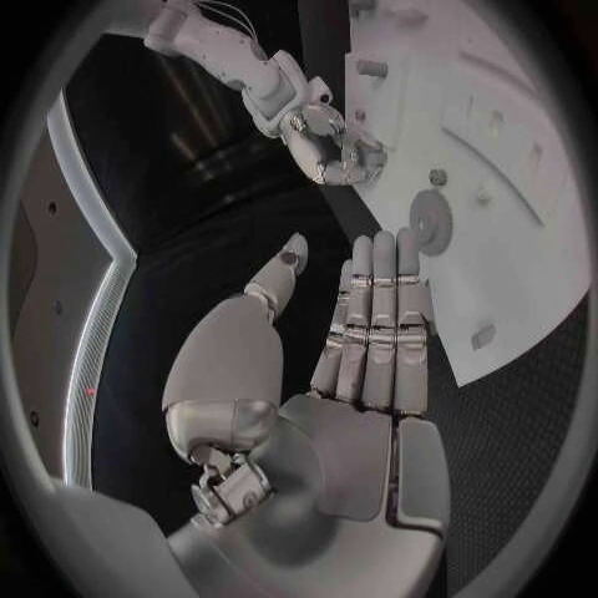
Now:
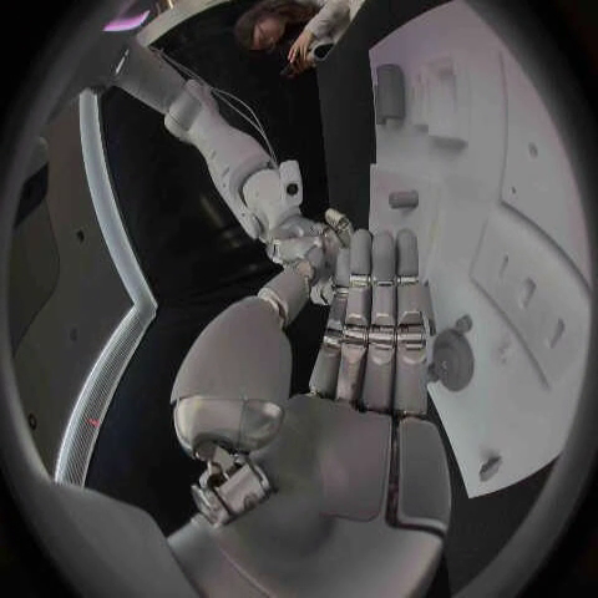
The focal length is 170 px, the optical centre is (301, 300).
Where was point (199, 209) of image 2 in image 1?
[171, 143]
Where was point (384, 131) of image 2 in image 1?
[357, 22]
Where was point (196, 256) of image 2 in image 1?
[170, 193]
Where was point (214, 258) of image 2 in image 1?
[190, 192]
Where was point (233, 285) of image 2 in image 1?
[211, 218]
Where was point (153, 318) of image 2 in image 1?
[134, 269]
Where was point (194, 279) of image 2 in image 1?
[171, 219]
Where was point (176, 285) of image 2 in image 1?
[152, 231]
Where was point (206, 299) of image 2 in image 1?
[184, 238]
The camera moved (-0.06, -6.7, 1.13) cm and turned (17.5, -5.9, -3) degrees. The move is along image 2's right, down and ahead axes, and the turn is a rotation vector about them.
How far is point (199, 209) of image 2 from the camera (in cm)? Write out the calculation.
In image 1: (171, 143)
Lens distortion: too large to triangulate
Estimated depth ≈ 90.7 cm
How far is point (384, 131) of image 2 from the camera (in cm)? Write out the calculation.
In image 1: (357, 22)
Lens distortion: too large to triangulate
Estimated depth ≈ 12.7 cm
